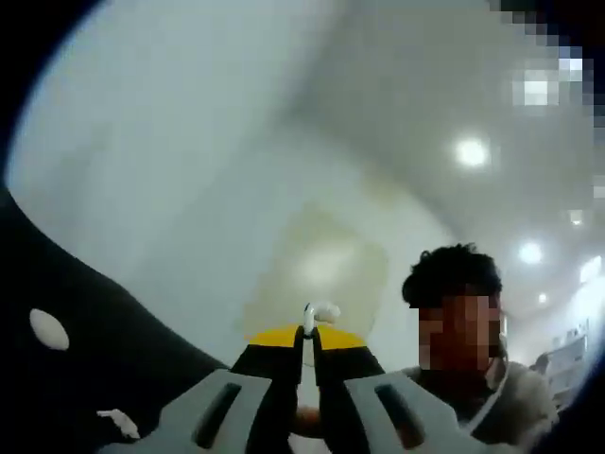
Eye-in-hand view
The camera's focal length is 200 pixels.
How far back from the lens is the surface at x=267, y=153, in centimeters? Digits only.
113.9
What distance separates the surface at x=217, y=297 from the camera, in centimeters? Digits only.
71.4
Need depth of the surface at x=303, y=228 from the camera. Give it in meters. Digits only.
0.999
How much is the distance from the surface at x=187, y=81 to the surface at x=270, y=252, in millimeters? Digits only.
777
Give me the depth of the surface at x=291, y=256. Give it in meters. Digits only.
0.907
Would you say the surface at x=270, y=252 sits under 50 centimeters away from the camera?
nope
